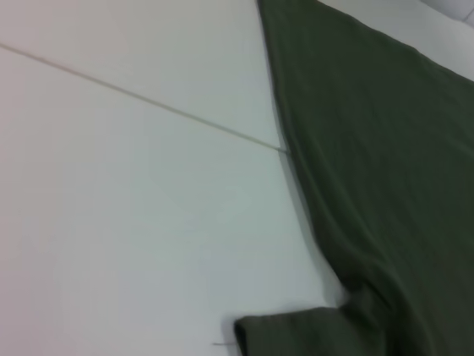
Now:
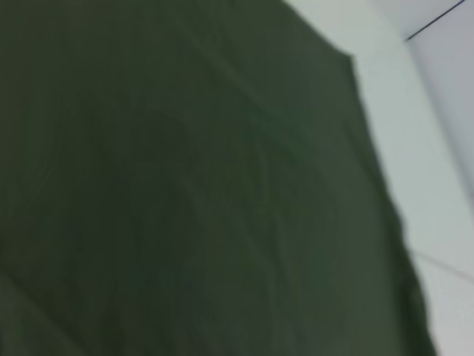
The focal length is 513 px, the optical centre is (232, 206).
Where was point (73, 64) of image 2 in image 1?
[371, 159]
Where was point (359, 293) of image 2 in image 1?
out of view
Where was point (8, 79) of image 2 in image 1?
[340, 175]
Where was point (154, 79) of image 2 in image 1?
[422, 163]
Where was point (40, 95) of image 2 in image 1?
[361, 184]
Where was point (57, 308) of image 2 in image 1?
[433, 342]
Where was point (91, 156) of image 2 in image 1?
[406, 226]
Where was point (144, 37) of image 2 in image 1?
[404, 132]
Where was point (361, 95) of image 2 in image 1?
out of view
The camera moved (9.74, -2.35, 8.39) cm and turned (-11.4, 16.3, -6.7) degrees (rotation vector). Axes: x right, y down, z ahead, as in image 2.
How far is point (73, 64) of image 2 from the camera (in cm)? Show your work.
Same point in image 1: (371, 159)
Lens distortion: small
With the camera's turn undone = (371, 159) rotated by (11.4, -16.3, 6.7) degrees = (234, 64)
Parallax in x = 234 - 73 = 161 px
Pixels from centre = 234 - 232 = 2 px
Depth = (focal length * move right - pixels from centre * move ahead) / parallax = (513 * 9.74 - 2 * 8.39) / 161 = (4996.62 - 16.78) / 161 = 4979.84 / 161 = 30.9 cm
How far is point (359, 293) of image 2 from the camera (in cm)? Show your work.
Same point in image 1: out of view, so can't triangulate
Depth by eye ≈ 45.1 cm
